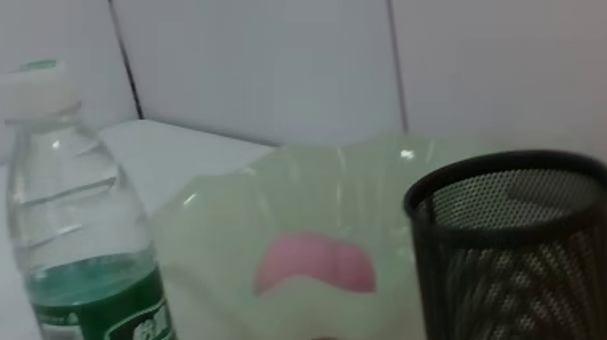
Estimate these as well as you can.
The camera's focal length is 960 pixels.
Input: Is it a mistake to try to cover the bottle at 79,221 with a cloth cut exactly to the outline of the white cap at 39,91?
Output: yes
Input: Lit by the same flash from equal distance, which of the bottle at 79,221 or the white cap at 39,91 would block less of the light?
Output: the white cap
Input: If this photo were rotated 180 degrees, would the bottle at 79,221 end up right of centre?
Output: yes
Input: Scanning the photo from top to bottom, do you reach the white cap at 39,91 before the bottle at 79,221?
Output: yes
Input: To reach the bottle at 79,221 from the image centre, should the gripper move towards or away from the image's left edge?
Output: towards
Input: With y measured upward from the image's bottom edge, is the y of the white cap at 39,91 less than the y of the bottle at 79,221?
Output: no
